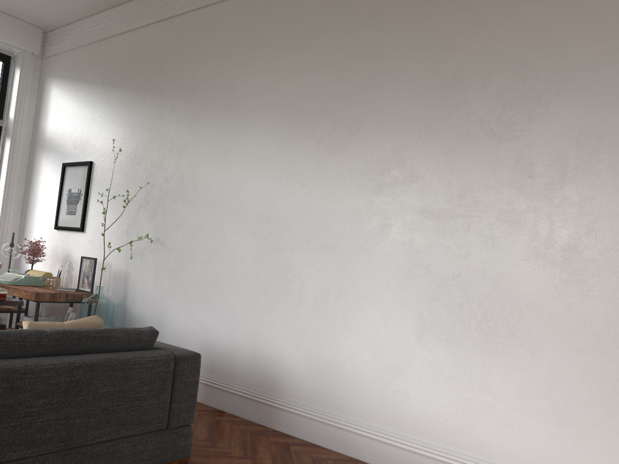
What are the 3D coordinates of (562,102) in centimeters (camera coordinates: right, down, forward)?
(146, -81, 309)

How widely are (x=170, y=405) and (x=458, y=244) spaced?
2031mm

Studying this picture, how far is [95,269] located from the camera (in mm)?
5554

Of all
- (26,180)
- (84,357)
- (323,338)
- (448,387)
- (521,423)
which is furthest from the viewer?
(26,180)

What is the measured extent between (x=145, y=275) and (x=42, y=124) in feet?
10.3

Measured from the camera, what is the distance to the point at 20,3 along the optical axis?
6.35m

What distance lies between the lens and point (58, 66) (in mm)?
6886

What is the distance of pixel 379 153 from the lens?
3807mm

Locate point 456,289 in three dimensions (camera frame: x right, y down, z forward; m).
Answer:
(0.92, 0.29, 3.36)

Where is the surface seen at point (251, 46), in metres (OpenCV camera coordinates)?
(-0.51, -1.74, 4.72)

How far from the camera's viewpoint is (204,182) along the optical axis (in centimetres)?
493

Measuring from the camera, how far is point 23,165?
23.2ft

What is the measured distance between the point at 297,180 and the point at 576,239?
209cm

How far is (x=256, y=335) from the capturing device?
4339mm

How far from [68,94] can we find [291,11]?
3.58 meters

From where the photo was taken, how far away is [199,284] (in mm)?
4817

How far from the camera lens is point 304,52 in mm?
4342

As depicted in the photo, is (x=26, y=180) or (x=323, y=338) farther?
(x=26, y=180)

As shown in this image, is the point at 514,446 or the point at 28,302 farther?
the point at 28,302

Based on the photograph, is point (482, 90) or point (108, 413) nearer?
point (108, 413)

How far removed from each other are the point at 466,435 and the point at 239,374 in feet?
6.35

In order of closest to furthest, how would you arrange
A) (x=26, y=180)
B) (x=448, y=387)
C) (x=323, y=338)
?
(x=448, y=387), (x=323, y=338), (x=26, y=180)

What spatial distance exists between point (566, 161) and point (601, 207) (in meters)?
0.33
